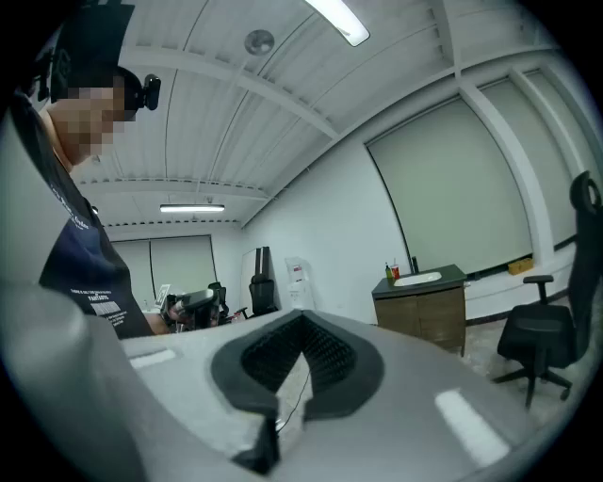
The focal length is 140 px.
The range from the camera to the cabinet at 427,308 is 33.9 in.
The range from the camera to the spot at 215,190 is 91.2 in.
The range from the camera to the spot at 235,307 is 144.9 in.
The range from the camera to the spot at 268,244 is 137.0 in.
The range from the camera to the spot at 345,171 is 74.5 in.
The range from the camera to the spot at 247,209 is 149.2 in.
